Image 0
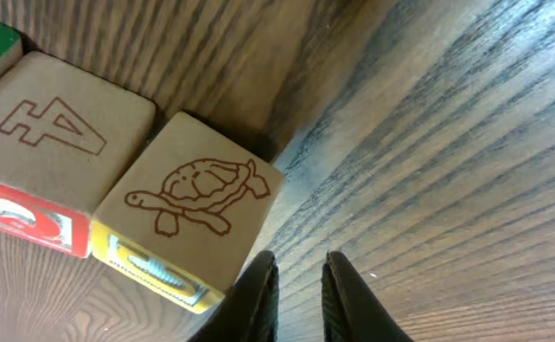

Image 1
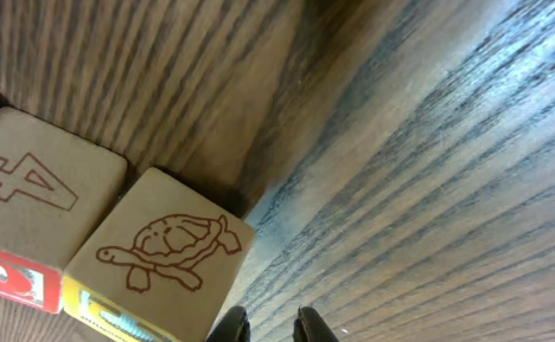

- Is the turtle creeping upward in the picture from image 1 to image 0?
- Yes
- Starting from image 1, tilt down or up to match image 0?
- Down
